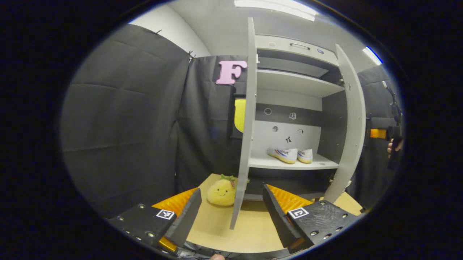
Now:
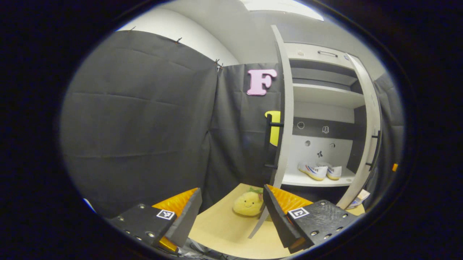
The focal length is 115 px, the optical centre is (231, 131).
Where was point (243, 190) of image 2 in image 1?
[215, 178]
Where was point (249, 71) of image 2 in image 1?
[220, 62]
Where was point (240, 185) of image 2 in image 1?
[211, 173]
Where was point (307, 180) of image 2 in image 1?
[278, 163]
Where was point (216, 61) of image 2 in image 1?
[189, 53]
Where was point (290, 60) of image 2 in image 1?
[259, 49]
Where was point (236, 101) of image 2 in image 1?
[205, 90]
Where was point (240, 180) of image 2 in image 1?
[211, 170]
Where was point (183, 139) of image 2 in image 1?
[151, 128]
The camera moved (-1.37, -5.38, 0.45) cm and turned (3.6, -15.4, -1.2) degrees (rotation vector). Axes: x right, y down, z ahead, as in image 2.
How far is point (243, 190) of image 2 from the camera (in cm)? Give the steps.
Match in image 1: (215, 178)
Lens distortion: too large to triangulate
Depth ≈ 94.4 cm
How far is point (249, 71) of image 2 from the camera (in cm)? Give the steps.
Match in image 1: (220, 62)
Lens distortion: too large to triangulate
Depth ≈ 106.3 cm
